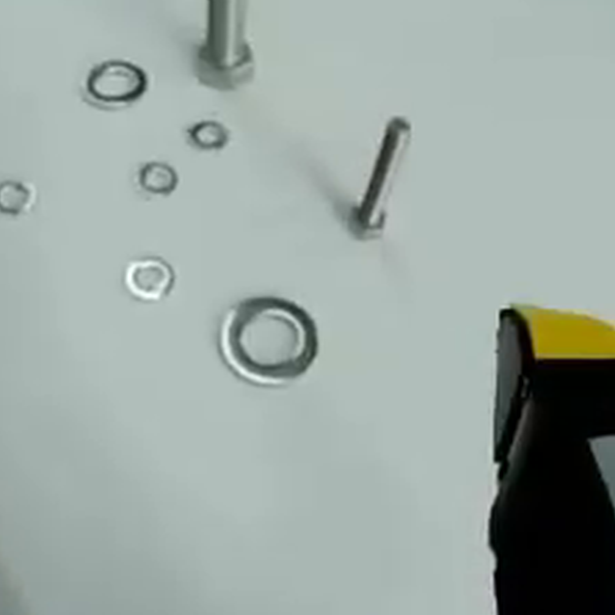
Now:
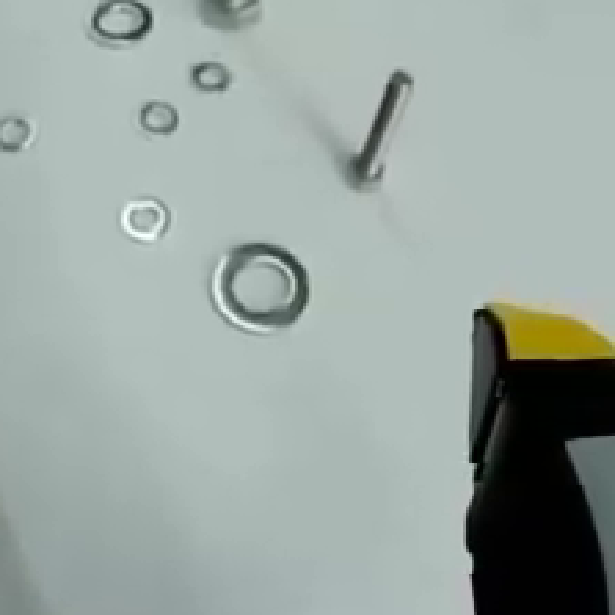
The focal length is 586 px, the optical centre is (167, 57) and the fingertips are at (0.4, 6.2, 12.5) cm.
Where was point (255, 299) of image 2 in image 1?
[264, 352]
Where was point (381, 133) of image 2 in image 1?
[381, 182]
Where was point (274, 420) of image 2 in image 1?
[285, 468]
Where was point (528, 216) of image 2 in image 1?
[531, 254]
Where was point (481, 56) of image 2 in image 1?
[475, 100]
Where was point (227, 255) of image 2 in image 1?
[234, 309]
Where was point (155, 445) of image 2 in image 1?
[166, 496]
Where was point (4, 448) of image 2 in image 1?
[8, 499]
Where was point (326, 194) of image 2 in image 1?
[329, 245]
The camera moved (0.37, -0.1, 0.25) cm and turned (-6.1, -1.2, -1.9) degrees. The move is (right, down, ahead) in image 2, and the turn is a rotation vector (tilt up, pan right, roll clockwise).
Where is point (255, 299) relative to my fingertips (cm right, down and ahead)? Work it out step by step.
In image 1: (264, 352)
Lens distortion: too large to triangulate
Depth by eye ≈ 20.1 cm
Right of the camera ≈ 3.3 cm
Down from the camera ≈ 8.9 cm
Offset = (right, down, depth) - fingertips = (3.3, 8.9, 20.1) - (0.4, 6.2, 12.5) = (2.9, 2.7, 7.6) cm
Between the fingers? no
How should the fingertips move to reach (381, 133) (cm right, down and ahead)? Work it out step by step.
In image 1: (381, 182)
Lens distortion: too large to triangulate
Depth by eye ≈ 21.3 cm
Right of the camera ≈ 8.2 cm
Down from the camera ≈ 2.9 cm
Offset = (right, down, depth) - fingertips = (8.2, 2.9, 21.3) - (0.4, 6.2, 12.5) = (7.8, -3.3, 8.8) cm
Between the fingers? no
